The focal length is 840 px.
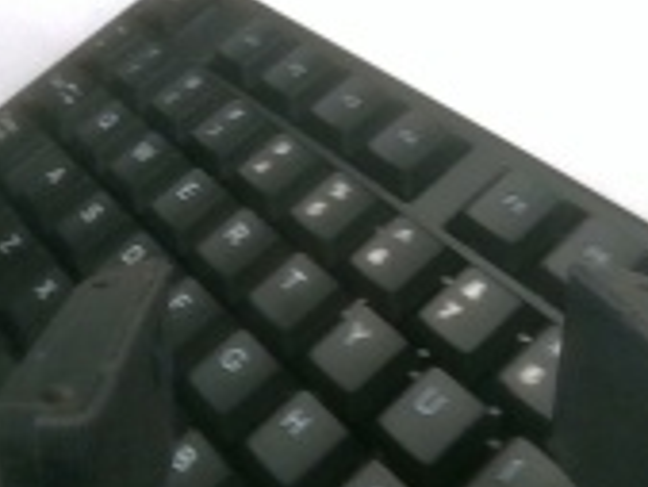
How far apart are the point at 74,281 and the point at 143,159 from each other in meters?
0.033

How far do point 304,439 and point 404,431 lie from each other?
0.017m

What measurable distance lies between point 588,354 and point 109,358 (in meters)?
0.051

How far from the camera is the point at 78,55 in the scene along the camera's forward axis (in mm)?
232

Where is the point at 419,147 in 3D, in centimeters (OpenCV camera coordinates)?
(2.0, -2.0, 17.4)

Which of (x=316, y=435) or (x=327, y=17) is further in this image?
(x=327, y=17)

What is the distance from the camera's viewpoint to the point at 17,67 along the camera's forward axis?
268 millimetres

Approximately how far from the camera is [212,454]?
0.145 meters

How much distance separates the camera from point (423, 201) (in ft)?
0.560

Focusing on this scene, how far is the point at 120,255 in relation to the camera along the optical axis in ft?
0.588

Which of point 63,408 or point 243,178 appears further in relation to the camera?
point 243,178

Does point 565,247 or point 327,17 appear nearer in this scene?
point 565,247

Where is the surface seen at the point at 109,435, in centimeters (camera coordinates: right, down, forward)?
(-1.8, 1.6, 6.9)

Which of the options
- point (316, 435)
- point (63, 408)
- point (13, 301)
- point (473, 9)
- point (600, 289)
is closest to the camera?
point (63, 408)

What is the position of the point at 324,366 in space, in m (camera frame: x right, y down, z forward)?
(0.000, 0.022, 0.150)

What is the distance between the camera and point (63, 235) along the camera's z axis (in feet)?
0.614

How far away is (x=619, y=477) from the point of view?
0.085 metres

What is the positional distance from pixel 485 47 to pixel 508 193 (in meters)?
0.074

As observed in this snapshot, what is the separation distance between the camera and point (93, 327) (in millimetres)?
79

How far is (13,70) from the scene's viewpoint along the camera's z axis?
0.268 meters

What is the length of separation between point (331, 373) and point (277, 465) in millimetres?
19

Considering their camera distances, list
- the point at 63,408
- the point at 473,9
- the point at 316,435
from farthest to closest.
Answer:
the point at 473,9, the point at 316,435, the point at 63,408

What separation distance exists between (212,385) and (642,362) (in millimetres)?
90
